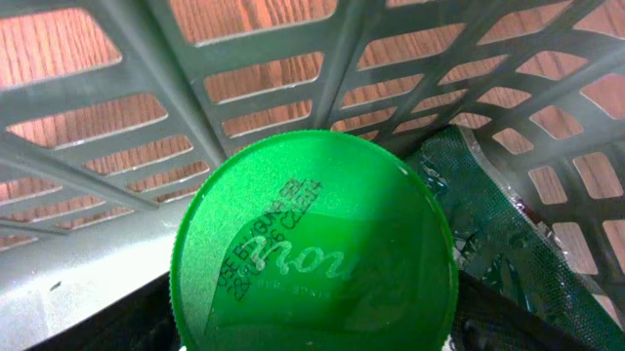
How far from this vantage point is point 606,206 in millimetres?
131

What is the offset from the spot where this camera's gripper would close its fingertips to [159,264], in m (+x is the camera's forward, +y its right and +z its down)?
(0.049, -0.070, 0.007)

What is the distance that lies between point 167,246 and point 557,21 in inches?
6.52

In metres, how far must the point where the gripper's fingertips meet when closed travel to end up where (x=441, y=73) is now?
0.077

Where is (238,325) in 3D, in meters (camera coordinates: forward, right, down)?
(0.068, -0.016, 0.032)

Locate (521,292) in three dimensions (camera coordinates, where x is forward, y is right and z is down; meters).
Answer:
(0.158, 0.104, 0.059)

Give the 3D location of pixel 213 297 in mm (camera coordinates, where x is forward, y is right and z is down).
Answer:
(69, -22, 27)

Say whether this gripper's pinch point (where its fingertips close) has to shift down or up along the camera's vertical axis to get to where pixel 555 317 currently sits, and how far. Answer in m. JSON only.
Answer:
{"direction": "down", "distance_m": 0.036}

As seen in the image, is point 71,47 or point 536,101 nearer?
point 536,101

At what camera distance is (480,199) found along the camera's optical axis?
0.165 m

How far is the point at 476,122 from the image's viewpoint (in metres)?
0.154

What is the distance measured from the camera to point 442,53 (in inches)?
3.34

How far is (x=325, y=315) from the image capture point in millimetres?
70

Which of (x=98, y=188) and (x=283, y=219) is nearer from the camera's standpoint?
(x=283, y=219)

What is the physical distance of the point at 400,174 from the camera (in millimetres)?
78

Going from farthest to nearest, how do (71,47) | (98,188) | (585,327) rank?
(71,47) → (585,327) → (98,188)

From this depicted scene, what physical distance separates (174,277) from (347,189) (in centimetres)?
4.4

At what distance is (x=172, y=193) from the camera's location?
123mm

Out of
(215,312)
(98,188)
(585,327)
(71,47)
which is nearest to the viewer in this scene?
(215,312)

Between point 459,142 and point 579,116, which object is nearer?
point 579,116

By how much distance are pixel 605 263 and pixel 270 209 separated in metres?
0.155

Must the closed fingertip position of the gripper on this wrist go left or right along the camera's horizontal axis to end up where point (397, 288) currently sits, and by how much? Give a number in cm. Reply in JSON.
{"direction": "right", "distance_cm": 2.0}

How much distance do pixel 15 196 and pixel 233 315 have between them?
0.225 feet

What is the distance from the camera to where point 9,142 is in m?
0.060

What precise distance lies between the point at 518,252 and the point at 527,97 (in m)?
0.079

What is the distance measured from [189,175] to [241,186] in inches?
1.75

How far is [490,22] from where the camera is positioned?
0.254 feet
